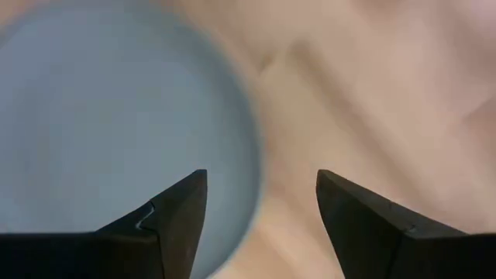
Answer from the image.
**Question:** With respect to the gripper, is the grey plate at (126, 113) located on the left or on the right?
**Answer:** Left

**Question:** Question for the scene: gripper goes 9 centimetres ahead in its facing direction — is the grey plate still beyond it? Answer yes or no.
**Answer:** Yes

